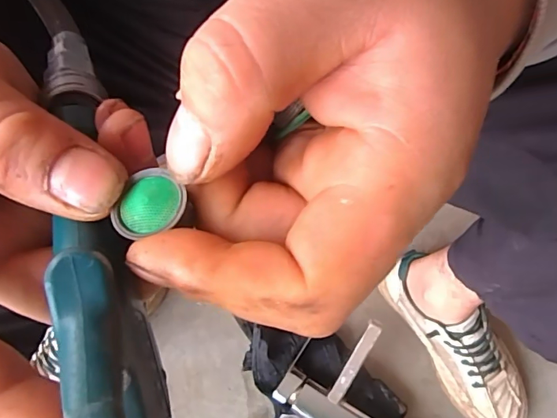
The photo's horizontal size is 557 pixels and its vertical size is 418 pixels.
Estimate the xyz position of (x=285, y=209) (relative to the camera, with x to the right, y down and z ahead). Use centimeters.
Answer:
(0.2, 0.0, 12.0)

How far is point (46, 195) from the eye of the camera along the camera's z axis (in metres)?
0.11

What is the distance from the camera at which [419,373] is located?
1.977 feet

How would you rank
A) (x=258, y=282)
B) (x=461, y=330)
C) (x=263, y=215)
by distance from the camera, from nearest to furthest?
1. (x=258, y=282)
2. (x=263, y=215)
3. (x=461, y=330)

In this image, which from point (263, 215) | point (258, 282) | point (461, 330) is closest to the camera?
point (258, 282)

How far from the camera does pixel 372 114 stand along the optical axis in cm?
10.3

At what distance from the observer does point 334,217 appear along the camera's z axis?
0.325ft

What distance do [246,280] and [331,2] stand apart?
0.208 feet

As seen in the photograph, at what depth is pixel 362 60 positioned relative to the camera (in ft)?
0.35

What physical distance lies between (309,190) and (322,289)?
0.03 metres

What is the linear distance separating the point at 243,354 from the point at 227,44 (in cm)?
55.9

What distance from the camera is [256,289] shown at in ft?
0.32

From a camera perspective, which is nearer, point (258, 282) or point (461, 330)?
point (258, 282)

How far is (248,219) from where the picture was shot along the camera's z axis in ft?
0.39

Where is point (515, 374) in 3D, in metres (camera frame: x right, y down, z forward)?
(0.302, 0.213, 0.568)

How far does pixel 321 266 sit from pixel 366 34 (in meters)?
0.05

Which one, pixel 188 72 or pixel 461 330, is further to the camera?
pixel 461 330

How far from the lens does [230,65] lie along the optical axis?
0.317ft

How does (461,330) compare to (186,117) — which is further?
(461,330)

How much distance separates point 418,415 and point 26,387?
56.7 centimetres

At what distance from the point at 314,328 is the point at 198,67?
0.206 ft

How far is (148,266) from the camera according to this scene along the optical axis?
103 millimetres

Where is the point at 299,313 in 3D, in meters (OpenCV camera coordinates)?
(0.005, 0.023, 0.096)
